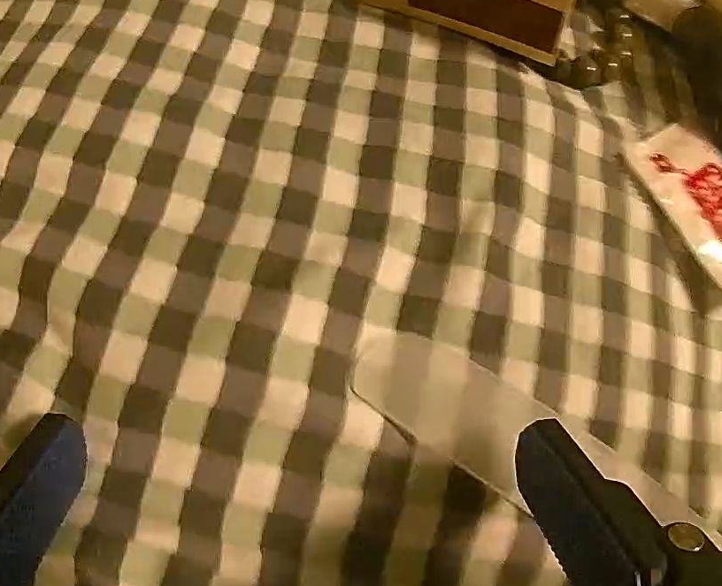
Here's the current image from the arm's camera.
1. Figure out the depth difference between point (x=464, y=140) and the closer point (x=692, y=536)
7.8 cm
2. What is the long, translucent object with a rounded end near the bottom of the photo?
It appears to be a flat, translucent strip, possibly made of plastic.
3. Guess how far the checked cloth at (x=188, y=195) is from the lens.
12.7 cm
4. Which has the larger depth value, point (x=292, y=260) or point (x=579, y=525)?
point (x=292, y=260)
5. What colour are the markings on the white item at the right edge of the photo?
The markings on the white item are red.
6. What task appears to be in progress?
Possibly reaching for an object on the cloth.
